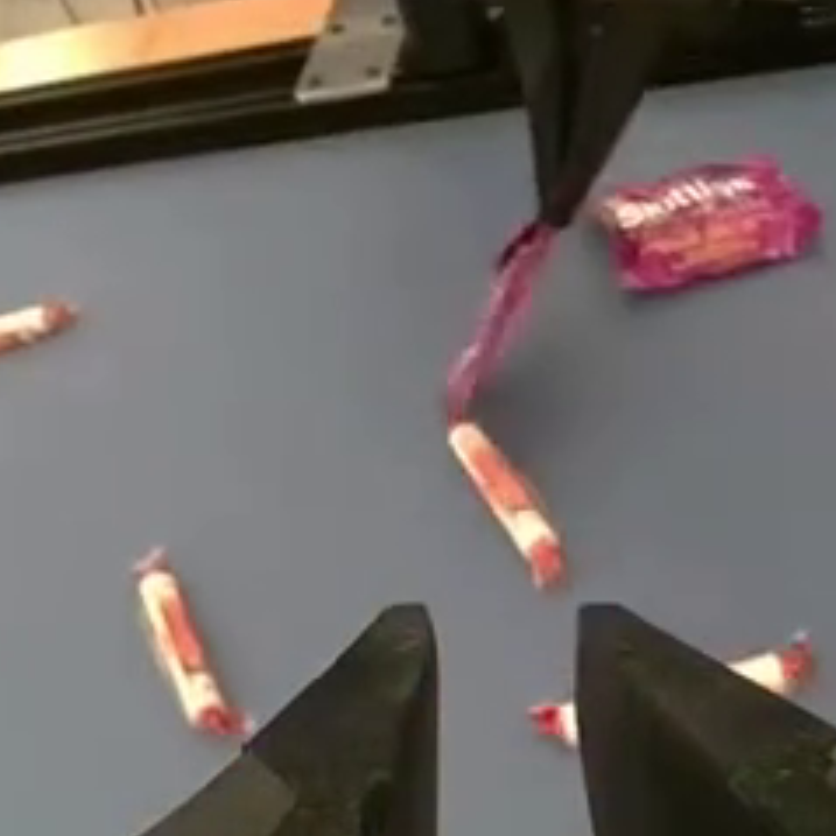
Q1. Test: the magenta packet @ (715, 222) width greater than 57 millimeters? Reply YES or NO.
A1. YES

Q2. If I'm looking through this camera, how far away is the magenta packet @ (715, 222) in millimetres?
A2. Roughly 451 millimeters

